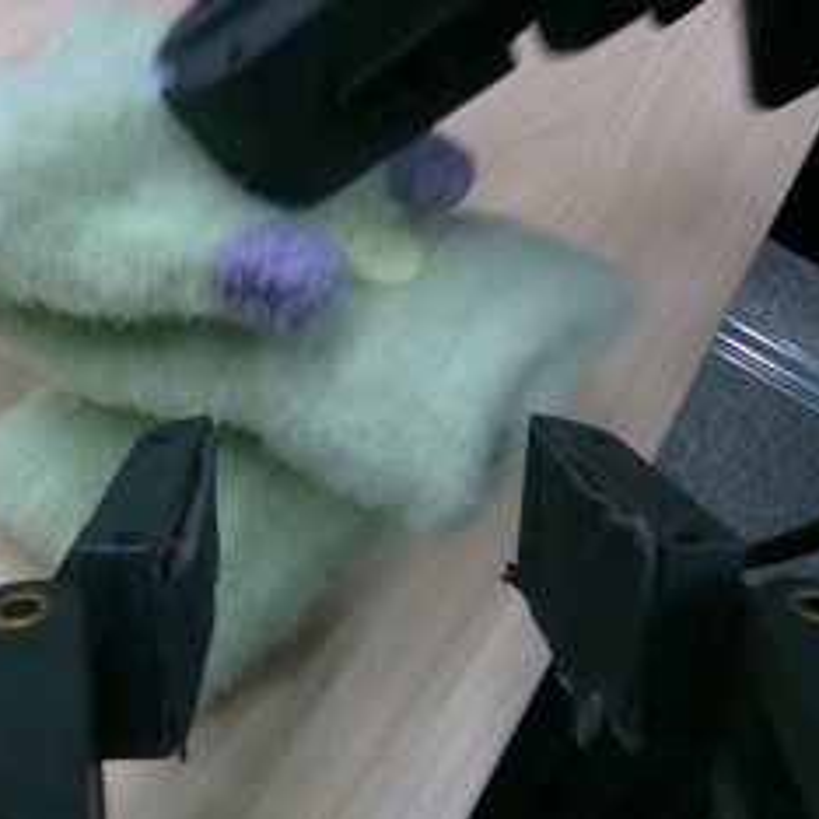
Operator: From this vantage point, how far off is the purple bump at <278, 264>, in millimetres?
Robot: It's about 93 mm away.
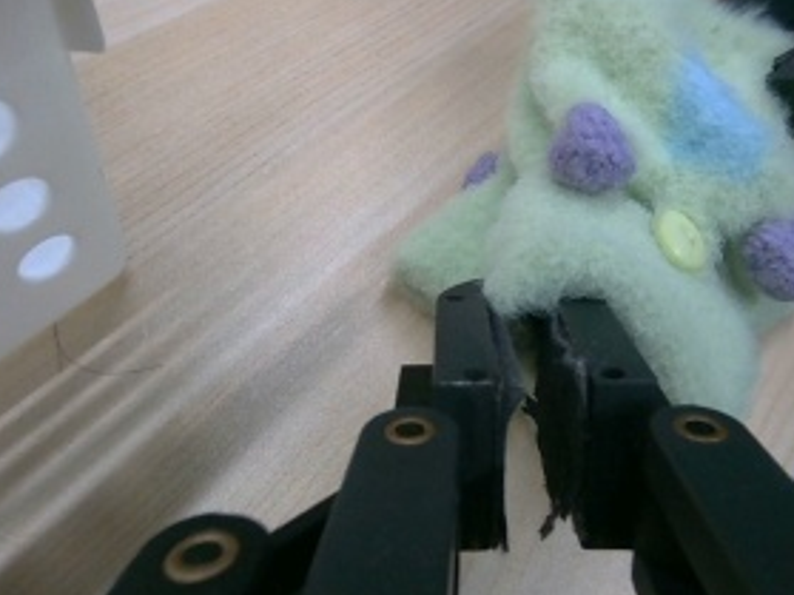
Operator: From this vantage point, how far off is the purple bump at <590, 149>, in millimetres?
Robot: It's about 93 mm away.
